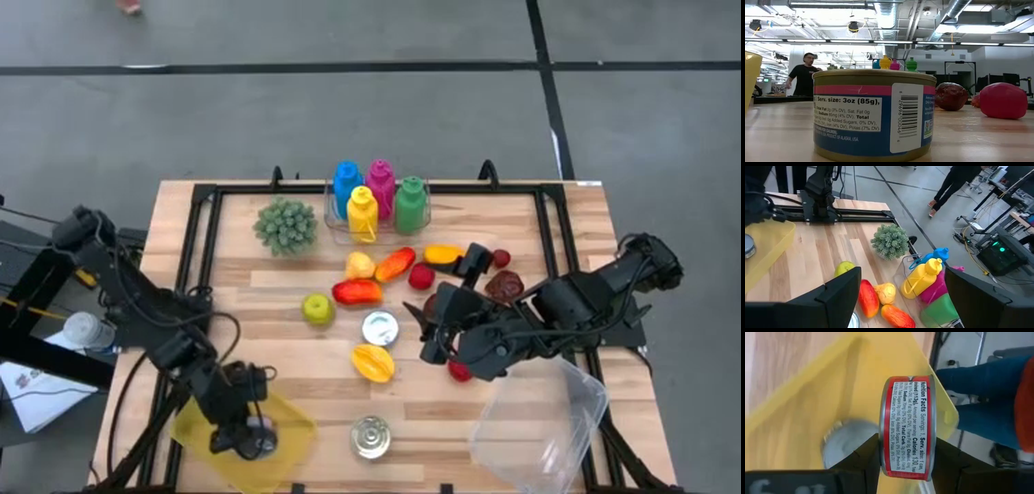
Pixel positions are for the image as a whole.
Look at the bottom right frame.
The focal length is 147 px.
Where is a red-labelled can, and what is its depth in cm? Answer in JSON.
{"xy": [908, 427], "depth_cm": 8.5}
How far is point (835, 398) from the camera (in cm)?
19.0
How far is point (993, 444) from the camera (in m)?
2.13
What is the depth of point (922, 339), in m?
0.25
